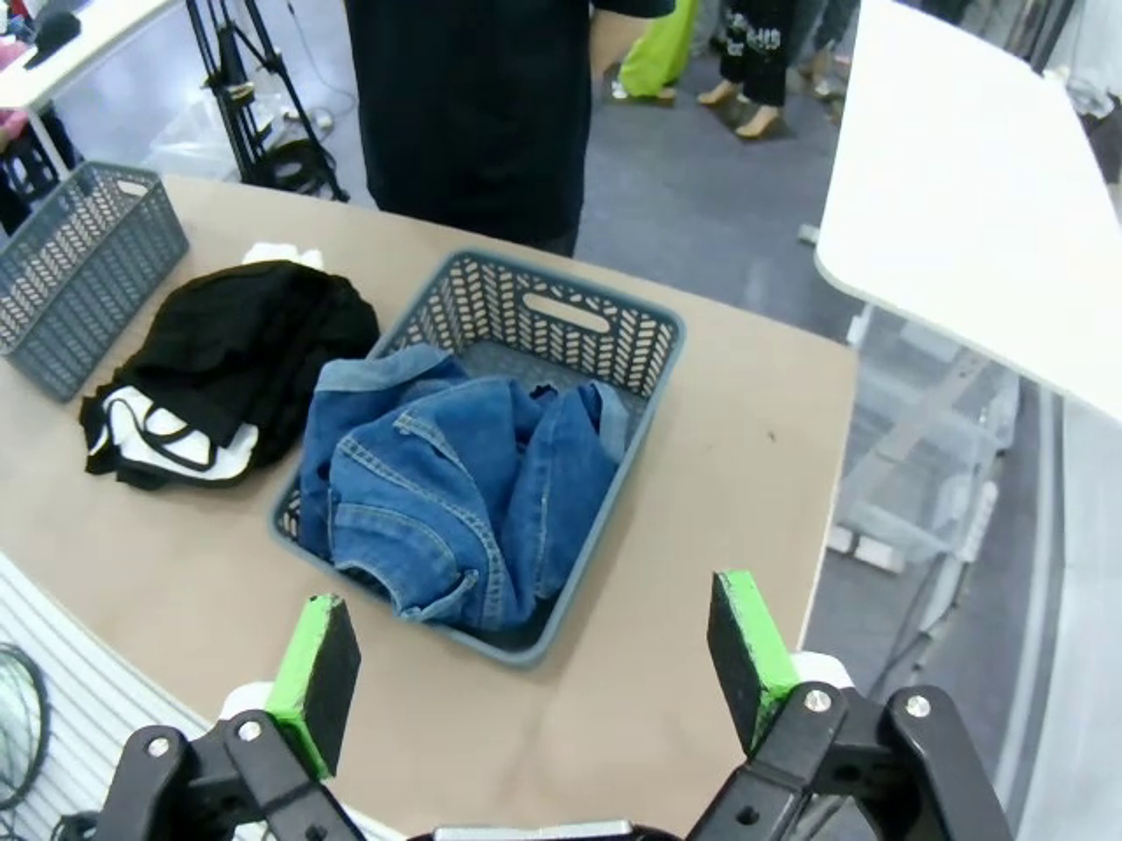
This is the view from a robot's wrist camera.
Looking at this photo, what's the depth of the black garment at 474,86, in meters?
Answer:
Around 0.653 m.
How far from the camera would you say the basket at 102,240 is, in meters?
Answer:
Around 0.587 m.
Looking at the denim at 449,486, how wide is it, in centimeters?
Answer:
Around 21.8 cm.
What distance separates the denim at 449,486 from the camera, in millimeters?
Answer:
Around 421 mm.
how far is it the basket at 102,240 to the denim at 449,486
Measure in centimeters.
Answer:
Around 55.8 cm.
